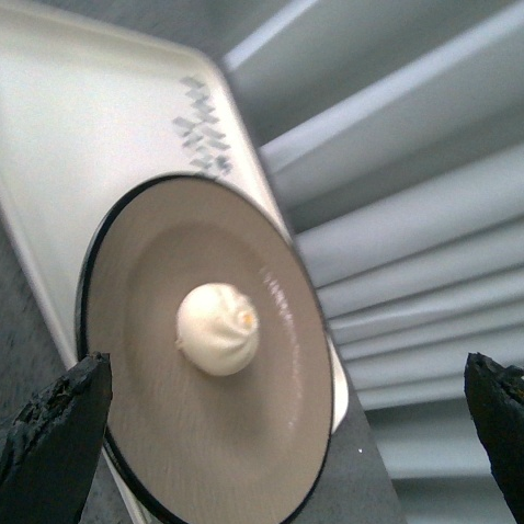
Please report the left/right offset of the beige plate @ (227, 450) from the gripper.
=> 18mm to the left
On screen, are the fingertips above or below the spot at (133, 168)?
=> below
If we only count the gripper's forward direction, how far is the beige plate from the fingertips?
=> 94mm
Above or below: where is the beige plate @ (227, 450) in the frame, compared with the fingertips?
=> below
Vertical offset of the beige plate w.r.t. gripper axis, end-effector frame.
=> 153mm down
